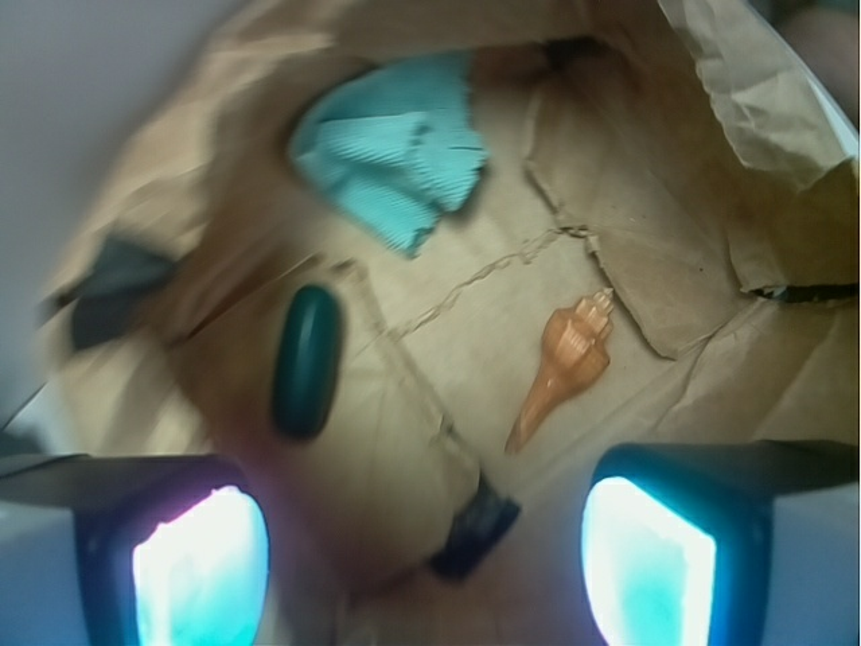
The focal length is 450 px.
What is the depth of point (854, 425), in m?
0.12
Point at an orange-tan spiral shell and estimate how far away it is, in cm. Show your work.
Pixel: (567, 365)
Endpoints: (539, 363), (594, 381)
Span in the image = √((594 - 539)² + (381 - 363)²) = 58 px
Physical span ≈ 2.5 cm
Distance from the camera = focal length × physical span / span in the image = 450 × 2.5 / 58 = 19.4 cm
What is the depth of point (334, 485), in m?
0.21
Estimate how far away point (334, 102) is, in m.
0.19
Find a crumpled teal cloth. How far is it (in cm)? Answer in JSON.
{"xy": [397, 146], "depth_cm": 19.0}
